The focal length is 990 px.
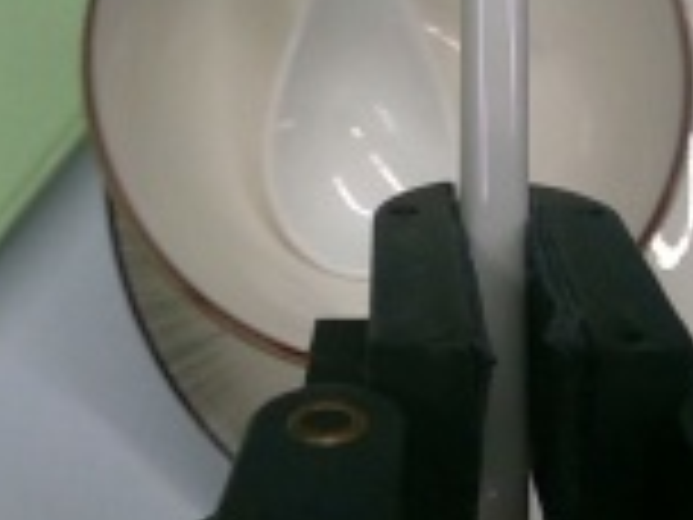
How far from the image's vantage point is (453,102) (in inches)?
8.65

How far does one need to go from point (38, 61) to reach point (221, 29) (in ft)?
0.192

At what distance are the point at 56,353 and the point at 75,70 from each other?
0.225 feet

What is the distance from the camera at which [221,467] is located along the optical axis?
238 millimetres

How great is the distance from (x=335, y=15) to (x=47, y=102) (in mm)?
80

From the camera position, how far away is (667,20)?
0.186 metres

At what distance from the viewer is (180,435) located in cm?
23.8

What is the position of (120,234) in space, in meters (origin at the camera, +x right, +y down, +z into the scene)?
(-0.048, -0.006, 0.213)

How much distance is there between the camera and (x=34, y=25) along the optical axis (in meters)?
0.245

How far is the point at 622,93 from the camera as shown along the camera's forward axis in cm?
19.7

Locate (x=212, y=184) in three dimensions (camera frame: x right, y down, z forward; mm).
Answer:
(-29, -16, 216)

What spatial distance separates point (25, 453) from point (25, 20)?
0.104 m

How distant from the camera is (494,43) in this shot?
0.289 feet

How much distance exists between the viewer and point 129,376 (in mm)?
239

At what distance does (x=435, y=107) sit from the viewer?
21.9cm

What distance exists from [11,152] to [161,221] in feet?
0.241

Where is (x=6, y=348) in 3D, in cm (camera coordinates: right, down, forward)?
(-7.9, 2.1, 23.7)
